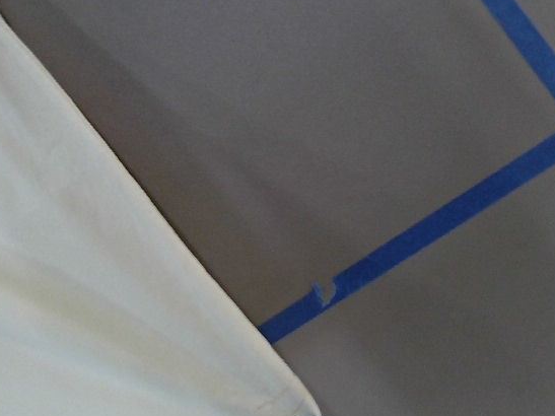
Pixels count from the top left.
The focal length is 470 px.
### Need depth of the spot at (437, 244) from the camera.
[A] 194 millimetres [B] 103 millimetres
[A]

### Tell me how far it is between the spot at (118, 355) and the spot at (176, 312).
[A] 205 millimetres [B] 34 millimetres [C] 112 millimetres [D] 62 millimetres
[B]

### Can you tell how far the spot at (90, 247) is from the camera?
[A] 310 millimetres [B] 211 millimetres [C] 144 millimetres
[B]

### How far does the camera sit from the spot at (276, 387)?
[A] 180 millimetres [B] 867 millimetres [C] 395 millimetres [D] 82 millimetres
[A]

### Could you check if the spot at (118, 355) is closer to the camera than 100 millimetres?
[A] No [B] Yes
[A]

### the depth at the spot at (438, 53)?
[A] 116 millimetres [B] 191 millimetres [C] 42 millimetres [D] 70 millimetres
[B]

